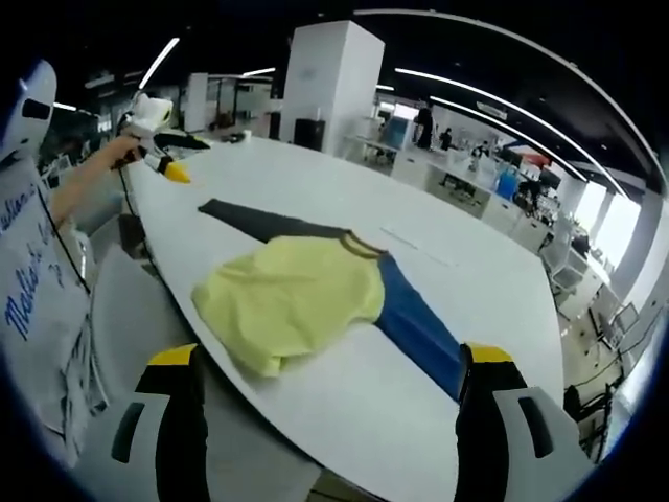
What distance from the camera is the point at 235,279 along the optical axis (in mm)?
402

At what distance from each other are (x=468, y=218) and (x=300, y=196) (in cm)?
80.1

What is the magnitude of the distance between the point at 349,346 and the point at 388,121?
2606 millimetres

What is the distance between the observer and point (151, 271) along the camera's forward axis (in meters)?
0.379

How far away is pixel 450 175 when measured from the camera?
161.45 inches

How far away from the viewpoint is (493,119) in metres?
3.997

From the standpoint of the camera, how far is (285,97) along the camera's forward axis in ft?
9.095

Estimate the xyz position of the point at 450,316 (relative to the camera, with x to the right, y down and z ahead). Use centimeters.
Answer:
(26.0, 14.1, 42.0)

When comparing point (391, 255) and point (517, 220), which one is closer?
point (391, 255)

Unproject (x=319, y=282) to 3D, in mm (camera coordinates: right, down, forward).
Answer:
(-23, 62, 441)

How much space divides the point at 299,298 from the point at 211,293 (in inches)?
6.51

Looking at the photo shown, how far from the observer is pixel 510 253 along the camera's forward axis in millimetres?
722

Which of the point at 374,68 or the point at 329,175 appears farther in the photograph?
the point at 374,68

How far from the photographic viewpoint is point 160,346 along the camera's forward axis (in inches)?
10.34

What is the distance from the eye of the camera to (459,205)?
3.451 m

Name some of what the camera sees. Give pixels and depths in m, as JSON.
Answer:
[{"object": "white table", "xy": [314, 199], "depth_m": 0.768}, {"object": "white pillar", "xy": [324, 78], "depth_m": 2.294}]

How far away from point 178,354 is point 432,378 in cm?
36.6

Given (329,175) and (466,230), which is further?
(329,175)
